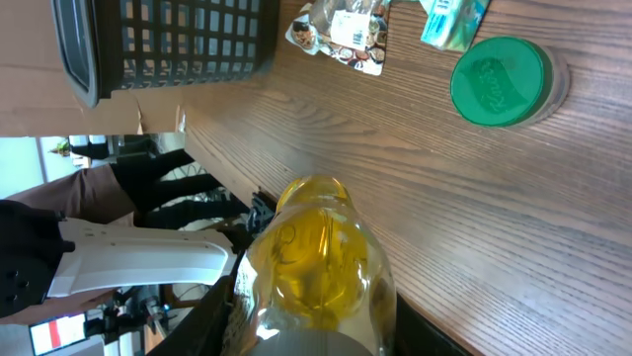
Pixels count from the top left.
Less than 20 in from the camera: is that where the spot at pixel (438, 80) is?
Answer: Yes.
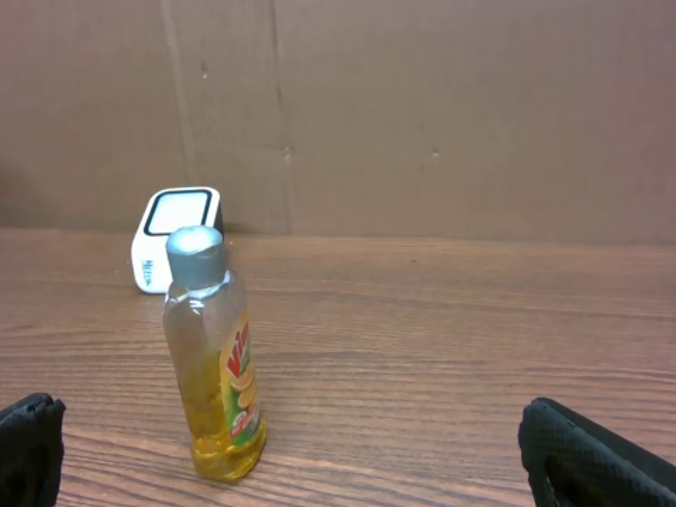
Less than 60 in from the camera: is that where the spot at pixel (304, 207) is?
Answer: Yes.
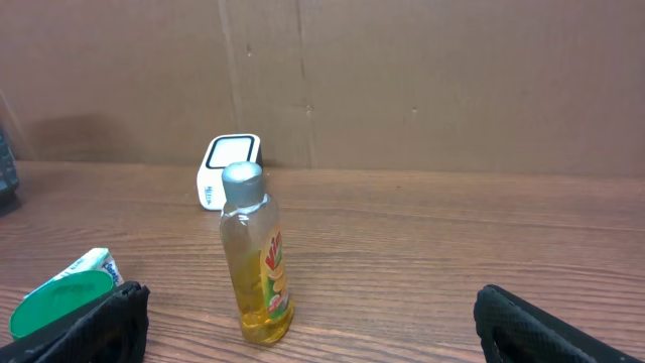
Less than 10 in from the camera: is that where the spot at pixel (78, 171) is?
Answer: No.
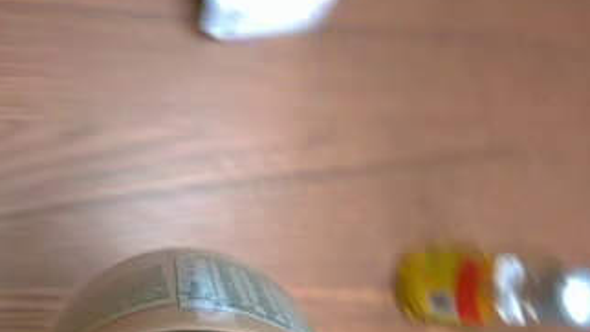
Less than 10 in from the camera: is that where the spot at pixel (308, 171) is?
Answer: No.
